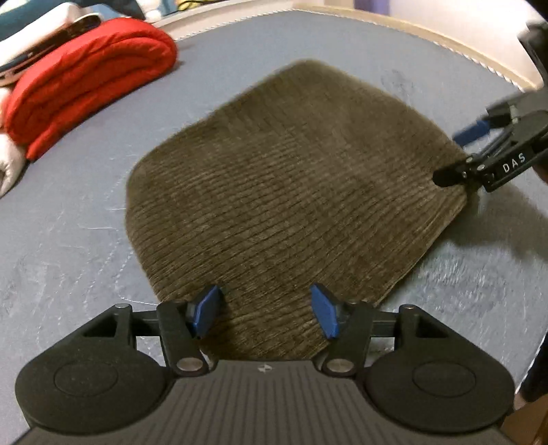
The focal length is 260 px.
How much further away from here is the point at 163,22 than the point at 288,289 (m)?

~0.709 meters

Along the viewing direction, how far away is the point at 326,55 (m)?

~0.507 meters

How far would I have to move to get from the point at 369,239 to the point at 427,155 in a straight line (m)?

~0.116 meters

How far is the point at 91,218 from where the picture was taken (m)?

~0.293 meters

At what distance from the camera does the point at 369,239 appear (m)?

~0.156 meters

